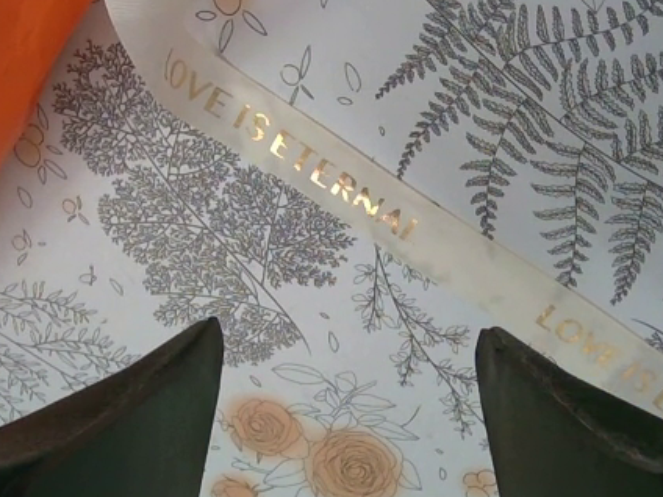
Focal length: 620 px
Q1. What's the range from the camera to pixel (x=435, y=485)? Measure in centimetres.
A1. 25.0 cm

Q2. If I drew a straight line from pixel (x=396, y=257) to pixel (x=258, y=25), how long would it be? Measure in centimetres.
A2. 9.2 cm

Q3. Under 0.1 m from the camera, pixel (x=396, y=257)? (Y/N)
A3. N

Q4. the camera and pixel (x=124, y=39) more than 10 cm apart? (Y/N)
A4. Y

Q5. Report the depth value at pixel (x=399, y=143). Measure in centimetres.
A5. 21.0 cm

